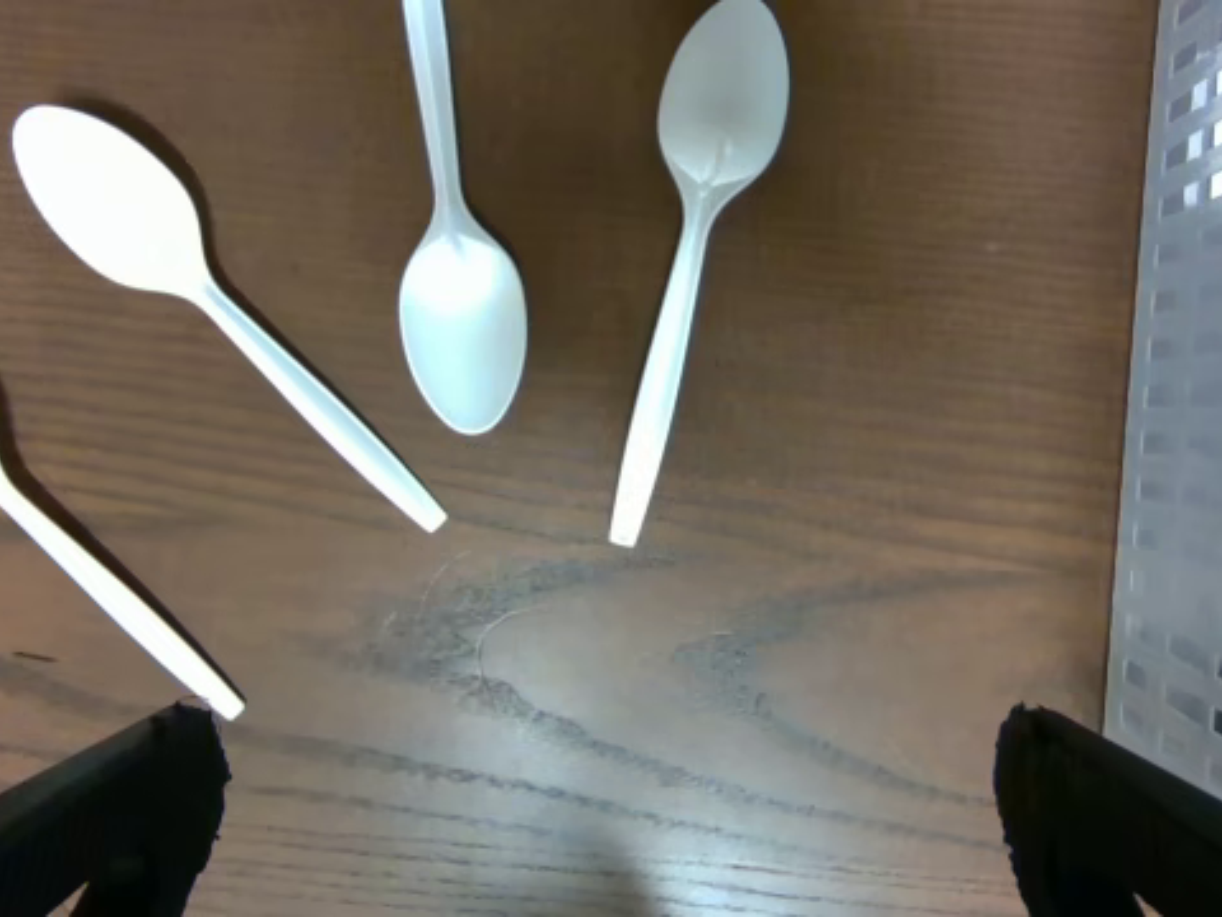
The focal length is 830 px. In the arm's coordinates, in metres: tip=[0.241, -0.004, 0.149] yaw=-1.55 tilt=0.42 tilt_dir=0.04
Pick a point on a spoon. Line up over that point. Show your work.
Spoon: at (110, 194)
Going straight down, the gripper lands at: (603, 552)
Offset right in the image ~ -0.148 m
Offset up in the image ~ 0.107 m
Image right, in the arm's axes = (cos(yaw), sin(yaw)) = (cos(-1.55), sin(-1.55)) = (0.021, -1.000)
Image up, in the arm's axes = (-sin(yaw), cos(yaw)) = (1.000, 0.021)
Move = offset right * image right + offset up * image up = -0.148 * (0.021, -1.000) + 0.107 * (1.000, 0.021) = (0.104, 0.150) m
New position = tip + move = (0.241, -0.004) + (0.104, 0.150) = (0.345, 0.146) m
Length of the move = sqrt(0.104**2 + 0.150**2) = 0.183 m
Already lined up (within 0.02 m)? 0.183 >= 0.02, so no
